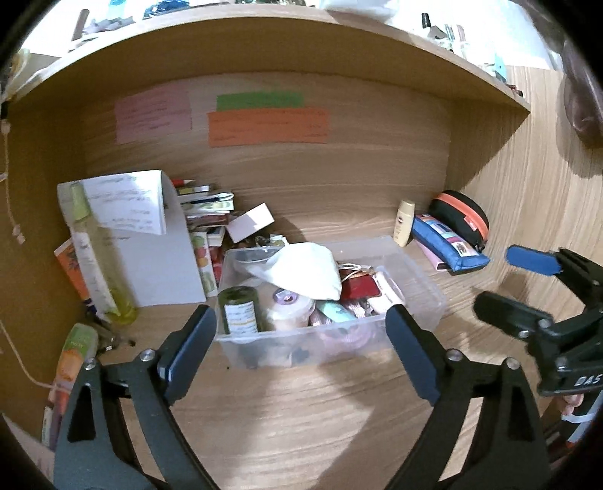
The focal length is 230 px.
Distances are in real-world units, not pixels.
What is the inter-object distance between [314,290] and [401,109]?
0.40m

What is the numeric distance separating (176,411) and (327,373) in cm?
17.7

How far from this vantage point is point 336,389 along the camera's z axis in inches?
8.49

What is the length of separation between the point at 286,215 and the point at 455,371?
0.40 m

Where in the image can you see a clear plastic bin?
(426, 290)

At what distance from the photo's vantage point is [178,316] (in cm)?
30.0

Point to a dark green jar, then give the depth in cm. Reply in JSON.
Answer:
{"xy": [239, 309], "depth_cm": 20.4}

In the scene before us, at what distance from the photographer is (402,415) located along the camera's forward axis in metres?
0.18

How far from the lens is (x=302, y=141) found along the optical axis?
1.240ft

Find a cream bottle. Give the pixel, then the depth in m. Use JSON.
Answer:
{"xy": [403, 222], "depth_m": 0.457}

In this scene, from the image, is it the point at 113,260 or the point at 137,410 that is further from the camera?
the point at 113,260

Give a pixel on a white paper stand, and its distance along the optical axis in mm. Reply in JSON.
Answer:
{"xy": [158, 264], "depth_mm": 284}

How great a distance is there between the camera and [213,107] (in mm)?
311

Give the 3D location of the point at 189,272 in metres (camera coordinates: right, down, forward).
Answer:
(-0.161, 0.040, 0.304)

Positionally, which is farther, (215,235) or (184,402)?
(215,235)

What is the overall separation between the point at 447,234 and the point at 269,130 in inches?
15.13

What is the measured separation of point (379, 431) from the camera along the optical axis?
166 mm

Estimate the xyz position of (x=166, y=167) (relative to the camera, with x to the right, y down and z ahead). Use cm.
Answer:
(-23.3, -13.2, 33.4)

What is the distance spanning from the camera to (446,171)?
0.47m

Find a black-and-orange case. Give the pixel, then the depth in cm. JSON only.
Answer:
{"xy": [462, 215], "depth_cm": 38.0}

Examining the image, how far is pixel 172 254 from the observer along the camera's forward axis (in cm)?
28.4

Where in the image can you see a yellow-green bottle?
(94, 256)
